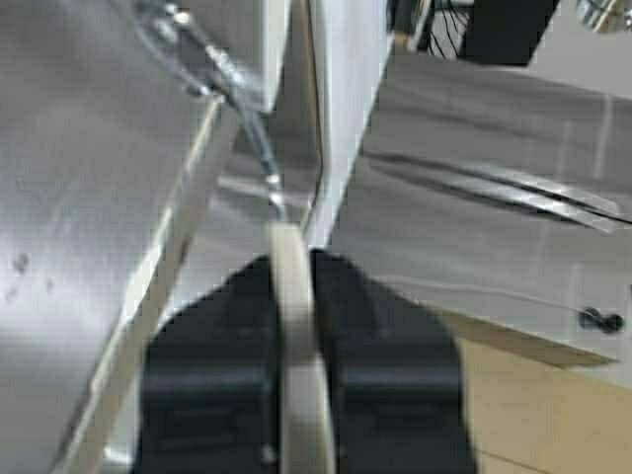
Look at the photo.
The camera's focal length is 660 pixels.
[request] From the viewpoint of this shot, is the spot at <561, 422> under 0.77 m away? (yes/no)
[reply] no
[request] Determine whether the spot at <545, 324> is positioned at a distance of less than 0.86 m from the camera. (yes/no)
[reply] no
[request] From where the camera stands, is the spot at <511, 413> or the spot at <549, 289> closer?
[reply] the spot at <549, 289>
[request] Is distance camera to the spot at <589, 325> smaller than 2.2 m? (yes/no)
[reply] yes
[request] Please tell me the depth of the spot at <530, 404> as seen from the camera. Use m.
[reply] 1.6 m
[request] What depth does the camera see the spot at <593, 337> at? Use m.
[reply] 1.3 m
